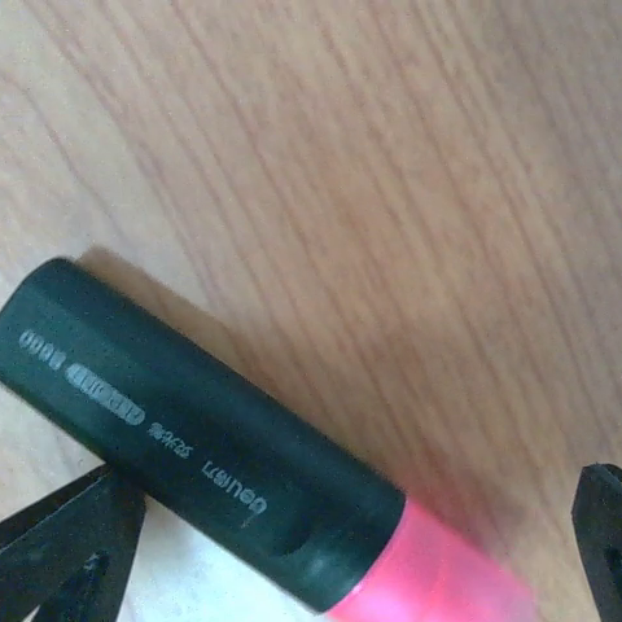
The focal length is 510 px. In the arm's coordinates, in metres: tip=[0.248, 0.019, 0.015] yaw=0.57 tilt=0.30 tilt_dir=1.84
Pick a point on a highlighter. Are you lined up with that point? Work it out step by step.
Highlighter: at (218, 454)
Where the gripper would land: (357, 496)
Gap right in the image ≈ -0.024 m
Gap up in the image ≈ 0.013 m
Image right, in the arm's axes = (cos(yaw), sin(yaw)) = (cos(0.57), sin(0.57)) = (0.842, 0.540)
Image up, in the arm's axes = (-sin(yaw), cos(yaw)) = (-0.540, 0.842)
Move = gap right × image right + gap up × image up = -0.024 × (0.842, 0.540) + 0.013 × (-0.540, 0.842) = (-0.027, -0.002) m
Target = tip + move = (0.248, 0.019) + (-0.027, -0.002) = (0.221, 0.017) m
Length of the move = √((-0.027)² + (-0.002)²) = 0.027 m
Lined up (within 0.02 m)? 0.027 ≥ 0.02, so no
